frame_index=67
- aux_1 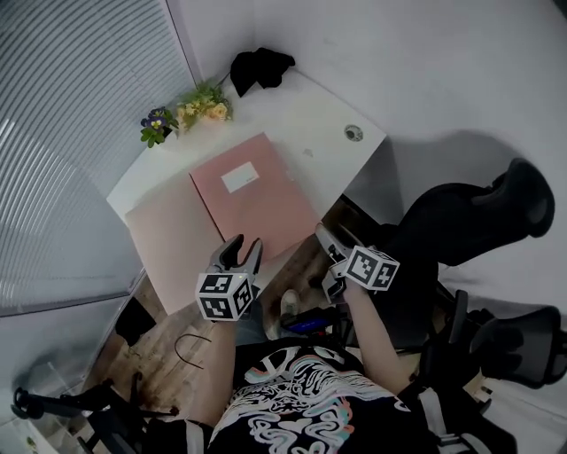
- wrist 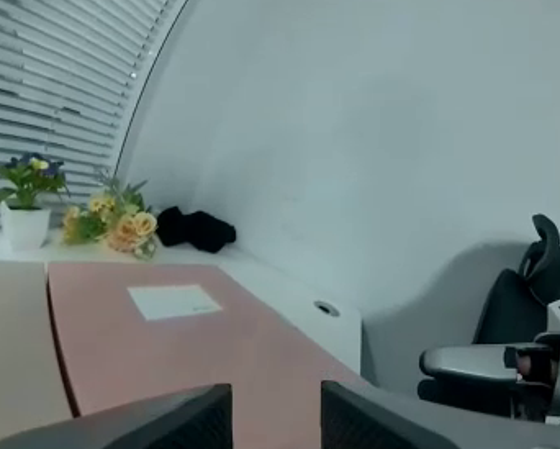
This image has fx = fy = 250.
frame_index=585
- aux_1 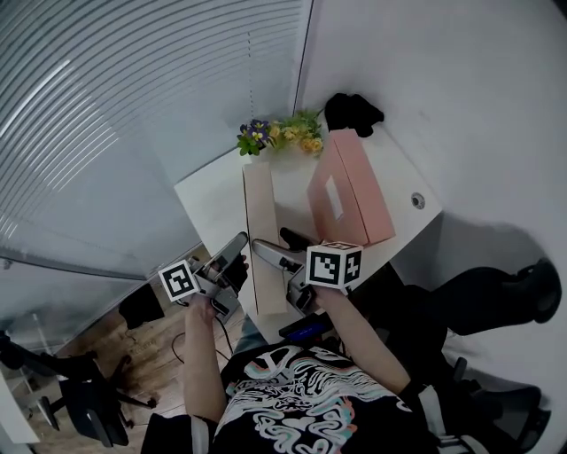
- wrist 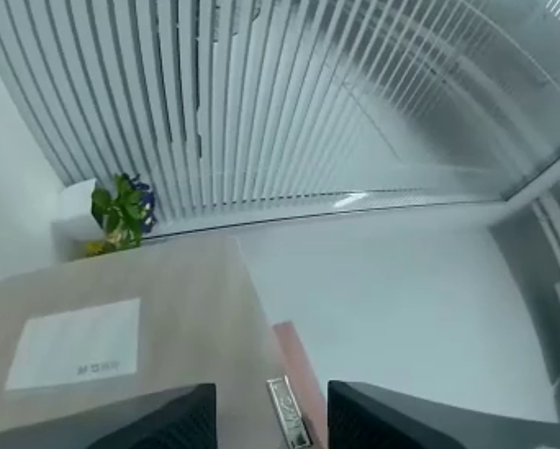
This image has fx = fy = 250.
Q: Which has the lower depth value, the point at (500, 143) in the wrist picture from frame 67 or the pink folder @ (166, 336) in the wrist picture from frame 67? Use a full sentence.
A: Of the point at (500, 143) in the wrist picture from frame 67 and the pink folder @ (166, 336) in the wrist picture from frame 67, nearest the camera position is the pink folder @ (166, 336) in the wrist picture from frame 67.
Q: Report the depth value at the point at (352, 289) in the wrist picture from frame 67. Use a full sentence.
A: Relative to the camera, the point at (352, 289) in the wrist picture from frame 67 sits at a depth of 25.0 in.
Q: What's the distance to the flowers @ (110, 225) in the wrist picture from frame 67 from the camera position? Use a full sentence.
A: The flowers @ (110, 225) in the wrist picture from frame 67 appears at a camera distance of 15.9 in.
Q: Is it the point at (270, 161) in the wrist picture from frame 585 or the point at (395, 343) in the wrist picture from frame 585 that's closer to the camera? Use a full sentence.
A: The point at (270, 161) in the wrist picture from frame 585 and the point at (395, 343) in the wrist picture from frame 585 differ in depth, and the closer of them is the point at (270, 161) in the wrist picture from frame 585.
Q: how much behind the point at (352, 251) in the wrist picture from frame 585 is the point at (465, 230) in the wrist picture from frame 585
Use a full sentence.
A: From the viewpoint, the point at (465, 230) in the wrist picture from frame 585 is farther than the point at (352, 251) in the wrist picture from frame 585 by approximately 10.6 in.
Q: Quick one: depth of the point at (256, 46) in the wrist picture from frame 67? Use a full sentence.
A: Seen from the camera, the point at (256, 46) in the wrist picture from frame 67 lies at a depth of 28.7 in.
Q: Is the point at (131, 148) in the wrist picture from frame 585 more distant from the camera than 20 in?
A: no
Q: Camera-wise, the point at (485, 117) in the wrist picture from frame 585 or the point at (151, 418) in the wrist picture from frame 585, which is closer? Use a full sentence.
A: Comparing the point at (485, 117) in the wrist picture from frame 585 and the point at (151, 418) in the wrist picture from frame 585, the smaller distance from the camera belongs to the point at (151, 418) in the wrist picture from frame 585.
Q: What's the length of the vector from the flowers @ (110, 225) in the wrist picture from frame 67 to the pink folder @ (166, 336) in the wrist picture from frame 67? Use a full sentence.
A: The Euclidean distance from the flowers @ (110, 225) in the wrist picture from frame 67 to the pink folder @ (166, 336) in the wrist picture from frame 67 measures 12.8 in.
